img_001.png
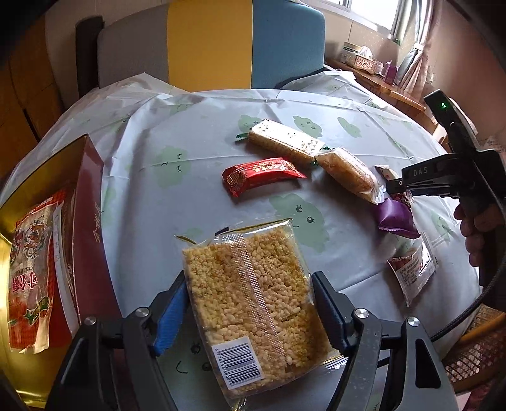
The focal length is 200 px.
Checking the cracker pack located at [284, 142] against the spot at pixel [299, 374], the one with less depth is the spot at pixel [299, 374].
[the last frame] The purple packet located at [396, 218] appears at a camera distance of 15.2 centimetres.
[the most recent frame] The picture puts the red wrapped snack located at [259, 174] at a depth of 18.0 centimetres.
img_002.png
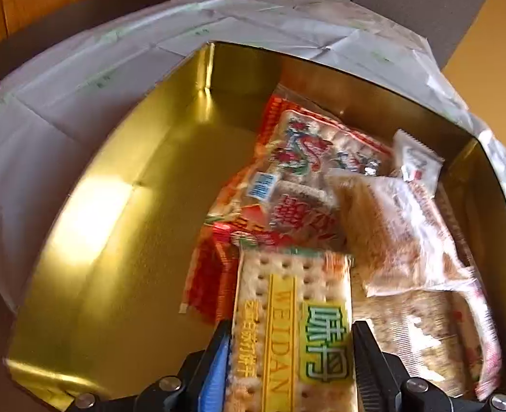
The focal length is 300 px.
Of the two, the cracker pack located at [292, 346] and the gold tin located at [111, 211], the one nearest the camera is the cracker pack.
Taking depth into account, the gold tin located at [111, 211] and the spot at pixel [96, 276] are 4.0 centimetres apart.
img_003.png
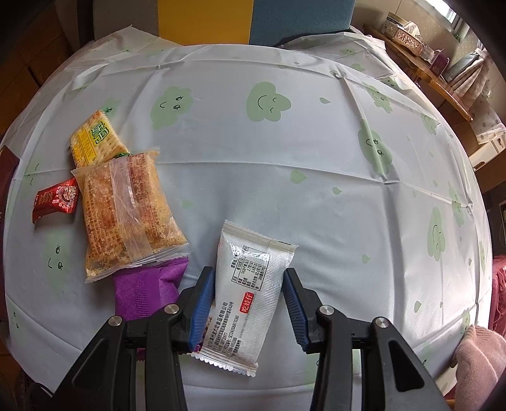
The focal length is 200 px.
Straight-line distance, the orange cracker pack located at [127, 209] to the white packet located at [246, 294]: 9.2 centimetres.
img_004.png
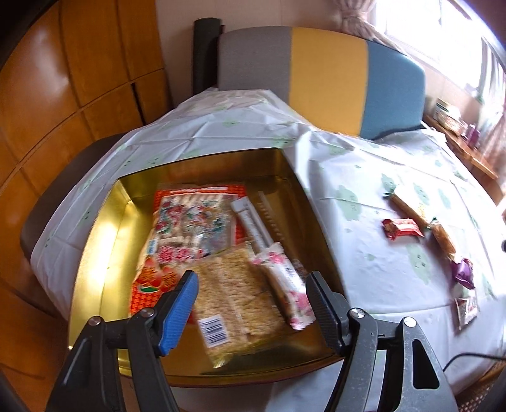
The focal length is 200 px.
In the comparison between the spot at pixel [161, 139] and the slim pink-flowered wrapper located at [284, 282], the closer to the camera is the slim pink-flowered wrapper located at [284, 282].
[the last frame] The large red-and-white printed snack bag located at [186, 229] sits 23.3 centimetres from the camera.
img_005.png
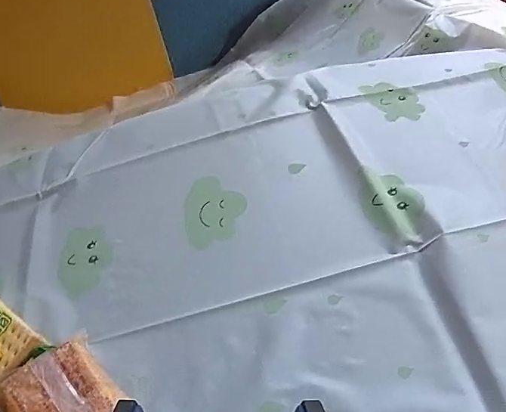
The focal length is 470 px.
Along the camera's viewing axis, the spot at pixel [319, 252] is 28.4 centimetres out.
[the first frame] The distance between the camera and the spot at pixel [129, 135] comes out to 22.6 centimetres.
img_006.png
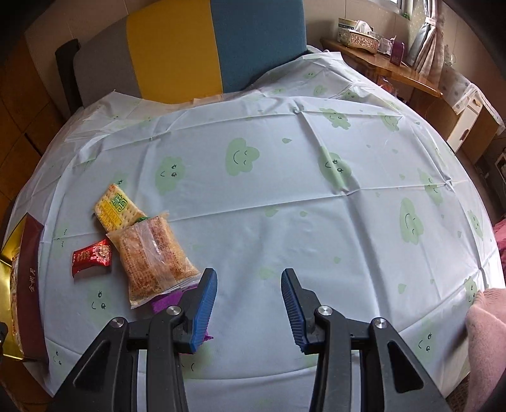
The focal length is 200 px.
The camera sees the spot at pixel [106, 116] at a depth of 47.2 centimetres.
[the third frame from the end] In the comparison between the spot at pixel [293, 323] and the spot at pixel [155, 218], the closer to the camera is the spot at pixel [293, 323].
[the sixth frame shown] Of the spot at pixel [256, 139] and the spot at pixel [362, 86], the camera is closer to the spot at pixel [256, 139].
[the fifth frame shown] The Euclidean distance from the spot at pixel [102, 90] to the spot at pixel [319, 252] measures 76.7 centimetres.
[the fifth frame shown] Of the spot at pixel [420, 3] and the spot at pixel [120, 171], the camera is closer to the spot at pixel [120, 171].
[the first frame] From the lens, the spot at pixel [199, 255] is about 11.0 centimetres away.
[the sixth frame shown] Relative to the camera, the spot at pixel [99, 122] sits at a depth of 42.3 centimetres.
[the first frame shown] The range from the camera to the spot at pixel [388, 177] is 22.7 centimetres.
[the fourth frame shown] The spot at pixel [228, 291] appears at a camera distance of 17.0 centimetres.
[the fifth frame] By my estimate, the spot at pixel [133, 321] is 27.2 centimetres from the camera.
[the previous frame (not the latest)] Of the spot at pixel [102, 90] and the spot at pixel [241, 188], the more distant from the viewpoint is the spot at pixel [102, 90].
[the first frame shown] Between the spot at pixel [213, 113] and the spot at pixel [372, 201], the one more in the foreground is the spot at pixel [372, 201].
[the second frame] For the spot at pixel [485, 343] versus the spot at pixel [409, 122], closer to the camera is the spot at pixel [485, 343].
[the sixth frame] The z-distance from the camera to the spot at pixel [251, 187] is 22.1 centimetres.
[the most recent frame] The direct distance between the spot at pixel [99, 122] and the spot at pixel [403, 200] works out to 77.3 centimetres.
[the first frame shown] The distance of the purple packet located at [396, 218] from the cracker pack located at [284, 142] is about 14.9 centimetres.
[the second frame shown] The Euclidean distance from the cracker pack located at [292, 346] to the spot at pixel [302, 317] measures 1.3 centimetres.
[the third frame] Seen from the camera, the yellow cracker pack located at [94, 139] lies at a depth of 12.7 centimetres.
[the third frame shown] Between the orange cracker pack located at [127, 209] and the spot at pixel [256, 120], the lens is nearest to the orange cracker pack located at [127, 209].
